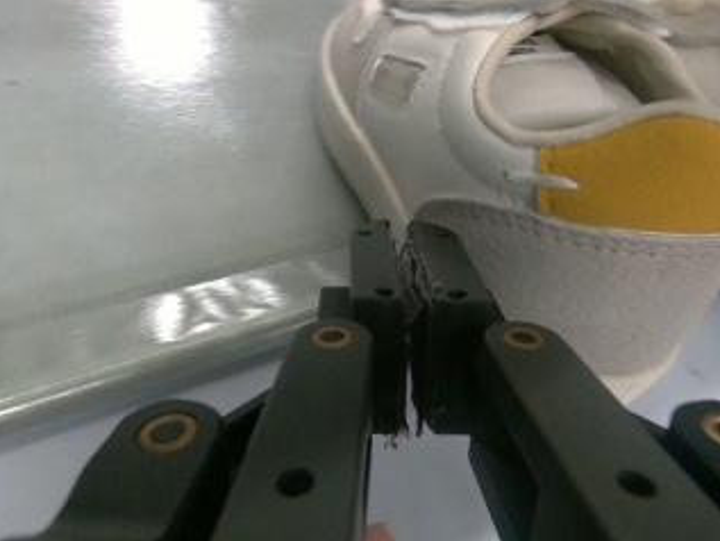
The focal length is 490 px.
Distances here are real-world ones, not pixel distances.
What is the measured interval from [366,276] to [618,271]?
2.21 inches

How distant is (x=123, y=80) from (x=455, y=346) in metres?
0.146

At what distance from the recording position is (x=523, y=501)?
6.5 centimetres

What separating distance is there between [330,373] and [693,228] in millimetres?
80

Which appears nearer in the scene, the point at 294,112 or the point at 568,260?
the point at 568,260

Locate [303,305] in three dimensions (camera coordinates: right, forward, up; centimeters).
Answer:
(-1.5, 13.2, -0.9)

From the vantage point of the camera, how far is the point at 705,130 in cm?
8.2

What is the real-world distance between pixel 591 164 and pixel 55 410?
0.406 ft

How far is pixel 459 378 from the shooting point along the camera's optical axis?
8.2 centimetres

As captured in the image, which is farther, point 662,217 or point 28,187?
point 28,187

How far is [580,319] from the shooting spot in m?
0.101

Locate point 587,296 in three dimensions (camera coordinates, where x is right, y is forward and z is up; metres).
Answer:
(0.045, 0.098, -0.005)

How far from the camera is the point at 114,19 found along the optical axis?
178 millimetres

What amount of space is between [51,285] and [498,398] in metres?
0.111

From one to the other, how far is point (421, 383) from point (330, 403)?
0.089ft

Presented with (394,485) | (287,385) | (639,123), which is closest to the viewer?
(287,385)

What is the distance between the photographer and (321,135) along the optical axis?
170mm

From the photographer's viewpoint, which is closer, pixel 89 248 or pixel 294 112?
pixel 89 248

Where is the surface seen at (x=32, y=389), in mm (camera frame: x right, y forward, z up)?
(-71, 107, -26)

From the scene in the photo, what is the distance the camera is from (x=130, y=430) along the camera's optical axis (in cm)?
5.9

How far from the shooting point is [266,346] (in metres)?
0.127

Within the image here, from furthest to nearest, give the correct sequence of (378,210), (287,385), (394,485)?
(378,210)
(394,485)
(287,385)

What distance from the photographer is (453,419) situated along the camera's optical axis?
84 millimetres
